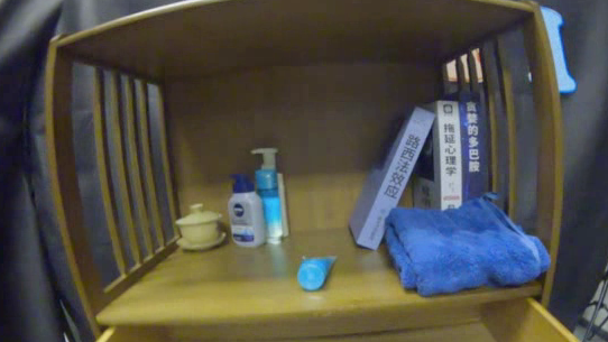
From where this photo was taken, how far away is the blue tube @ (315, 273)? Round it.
39 centimeters
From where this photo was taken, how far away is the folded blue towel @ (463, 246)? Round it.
35 centimeters
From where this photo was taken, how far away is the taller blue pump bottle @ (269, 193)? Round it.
62 centimeters
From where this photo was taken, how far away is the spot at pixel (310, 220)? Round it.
70 centimeters
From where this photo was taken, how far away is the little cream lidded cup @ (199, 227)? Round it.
60 centimeters
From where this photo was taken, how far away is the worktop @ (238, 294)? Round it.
40 centimeters
